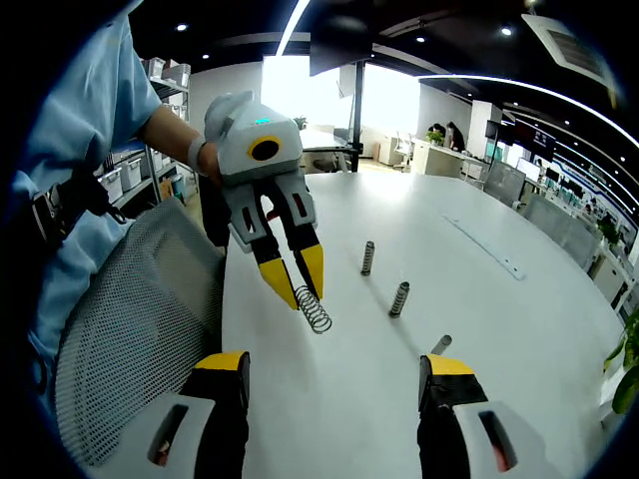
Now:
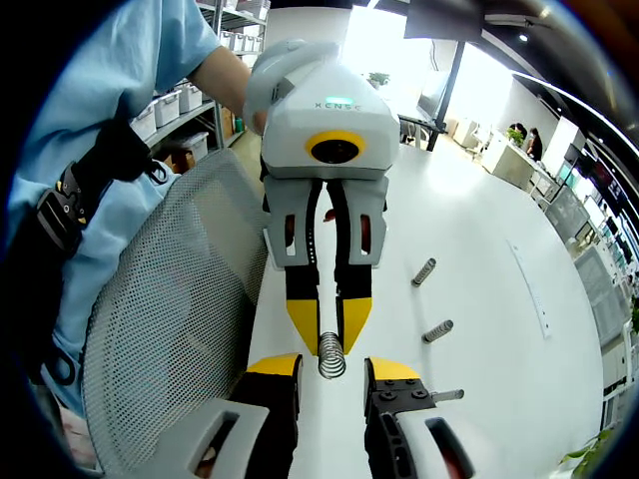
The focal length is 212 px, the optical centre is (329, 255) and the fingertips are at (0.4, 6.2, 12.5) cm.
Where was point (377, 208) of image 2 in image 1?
[302, 187]
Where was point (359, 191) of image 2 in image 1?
[286, 179]
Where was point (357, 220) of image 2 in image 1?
[291, 198]
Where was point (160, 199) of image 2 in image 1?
[122, 234]
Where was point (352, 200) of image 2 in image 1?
[283, 186]
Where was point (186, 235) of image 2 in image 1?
[147, 272]
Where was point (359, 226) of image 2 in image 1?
[294, 201]
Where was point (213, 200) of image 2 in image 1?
[167, 243]
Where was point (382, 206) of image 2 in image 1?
[305, 186]
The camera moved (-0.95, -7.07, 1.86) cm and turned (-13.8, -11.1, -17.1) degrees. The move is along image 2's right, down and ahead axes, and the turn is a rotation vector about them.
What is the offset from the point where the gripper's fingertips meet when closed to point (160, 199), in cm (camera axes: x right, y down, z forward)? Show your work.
Match in image 1: (122, 234)
Lens distortion: too large to triangulate
Depth ~ 16.9 cm
Right of the camera ~ -18.2 cm
Down from the camera ~ -6.1 cm
Offset = (right, down, depth) - fingertips = (-18.2, -6.1, 16.9) - (0.4, 6.2, 12.5) = (-18.6, -12.3, 4.4) cm
Between the fingers? no
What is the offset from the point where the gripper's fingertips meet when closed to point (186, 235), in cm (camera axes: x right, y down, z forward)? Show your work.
Match in image 1: (147, 272)
Lens distortion: too large to triangulate
Depth ~ 21.6 cm
Right of the camera ~ -17.5 cm
Down from the camera ~ -2.5 cm
Offset = (right, down, depth) - fingertips = (-17.5, -2.5, 21.6) - (0.4, 6.2, 12.5) = (-17.9, -8.7, 9.1) cm
Between the fingers? no
